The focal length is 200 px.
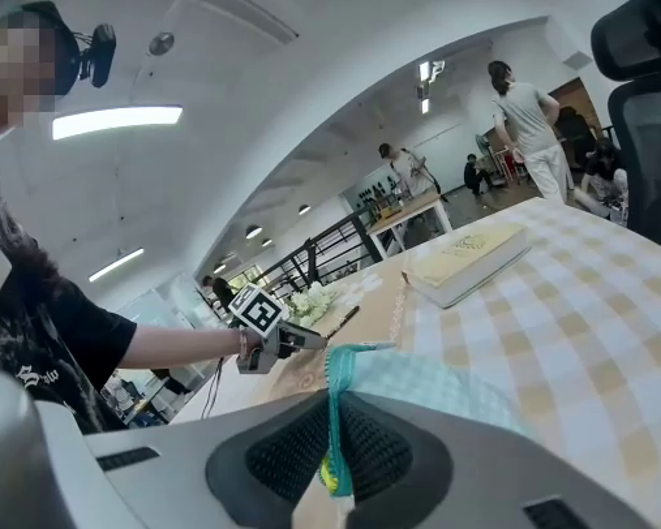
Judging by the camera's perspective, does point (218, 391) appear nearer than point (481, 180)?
Yes

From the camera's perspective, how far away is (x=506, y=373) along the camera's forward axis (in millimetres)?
133

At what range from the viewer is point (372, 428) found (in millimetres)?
64

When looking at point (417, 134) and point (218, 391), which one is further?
point (417, 134)

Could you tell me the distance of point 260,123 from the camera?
8.613 feet

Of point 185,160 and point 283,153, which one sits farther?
point 185,160

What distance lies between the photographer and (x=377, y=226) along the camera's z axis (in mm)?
2191

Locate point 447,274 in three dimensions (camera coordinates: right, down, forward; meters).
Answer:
(0.185, 0.011, 0.283)

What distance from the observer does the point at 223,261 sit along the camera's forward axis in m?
5.282

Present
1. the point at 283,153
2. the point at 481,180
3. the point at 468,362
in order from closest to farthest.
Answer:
the point at 468,362, the point at 283,153, the point at 481,180

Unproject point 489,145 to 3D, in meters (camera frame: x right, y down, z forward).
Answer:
(4.031, -3.251, 3.937)

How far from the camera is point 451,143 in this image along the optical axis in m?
4.357

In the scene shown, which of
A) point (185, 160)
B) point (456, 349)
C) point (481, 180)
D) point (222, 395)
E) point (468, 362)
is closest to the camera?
point (468, 362)

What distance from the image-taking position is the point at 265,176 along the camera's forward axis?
9.822 ft

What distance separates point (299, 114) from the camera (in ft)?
7.912

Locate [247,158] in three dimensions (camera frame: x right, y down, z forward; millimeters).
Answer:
(-1346, -1759, 2955)

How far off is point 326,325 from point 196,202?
4.527m

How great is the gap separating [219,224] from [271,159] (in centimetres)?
184.9

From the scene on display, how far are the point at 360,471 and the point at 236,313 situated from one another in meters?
0.299

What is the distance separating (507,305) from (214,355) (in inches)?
18.47

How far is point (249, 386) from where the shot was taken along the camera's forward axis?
415 millimetres

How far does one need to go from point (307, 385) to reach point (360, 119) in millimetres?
5529

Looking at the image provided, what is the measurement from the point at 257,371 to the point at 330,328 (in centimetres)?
20.6
